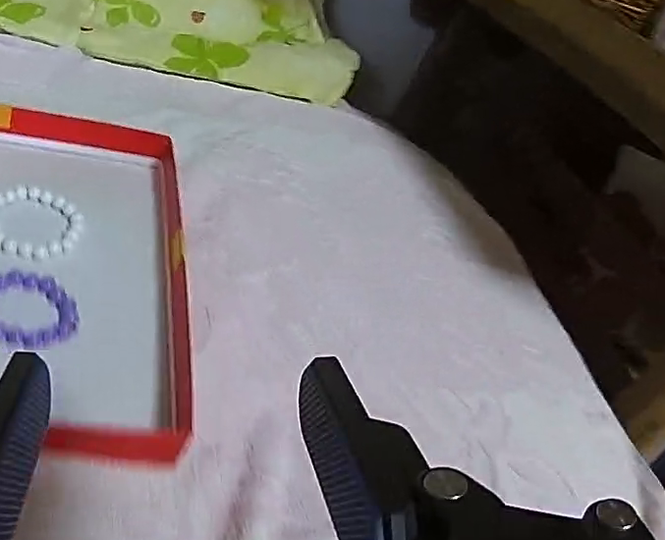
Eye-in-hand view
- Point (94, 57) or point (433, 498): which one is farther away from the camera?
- point (94, 57)
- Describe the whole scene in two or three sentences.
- A black two-fingered gripper reaches over a surface covered with a pale pinkish-white cloth, where a shallow red-edged box holds a white beaded bracelet and a purple beaded bracelet. A light green fabric item with a leaf pattern lies at the top, and the area to the right is dark and cluttered.
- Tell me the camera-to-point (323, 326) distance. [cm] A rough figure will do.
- 40 cm
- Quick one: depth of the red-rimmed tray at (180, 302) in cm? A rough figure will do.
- 32 cm
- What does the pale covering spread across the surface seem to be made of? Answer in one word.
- Fabric
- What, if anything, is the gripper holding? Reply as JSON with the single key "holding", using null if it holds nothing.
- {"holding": null}
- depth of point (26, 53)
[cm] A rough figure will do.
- 54 cm
